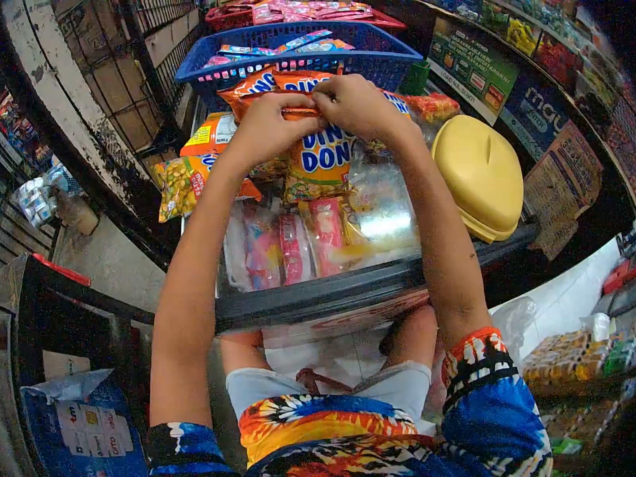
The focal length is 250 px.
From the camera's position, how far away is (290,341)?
0.940 m

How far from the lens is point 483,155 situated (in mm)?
299

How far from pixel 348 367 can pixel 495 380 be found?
0.886 metres

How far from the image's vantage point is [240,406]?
441 mm

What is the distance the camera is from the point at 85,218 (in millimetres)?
1253

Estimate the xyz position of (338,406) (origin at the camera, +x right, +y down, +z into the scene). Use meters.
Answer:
(0.052, 0.346, 0.417)

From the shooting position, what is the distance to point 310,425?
0.341 metres

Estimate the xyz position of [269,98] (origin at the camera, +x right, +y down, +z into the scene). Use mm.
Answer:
(-48, -148, 224)

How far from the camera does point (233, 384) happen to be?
0.475 m

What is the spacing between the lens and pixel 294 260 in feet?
1.463

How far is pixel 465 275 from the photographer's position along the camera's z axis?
0.753 ft

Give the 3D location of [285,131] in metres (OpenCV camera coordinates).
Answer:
(-0.031, -0.109, 0.230)

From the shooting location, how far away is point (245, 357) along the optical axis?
1.834 ft
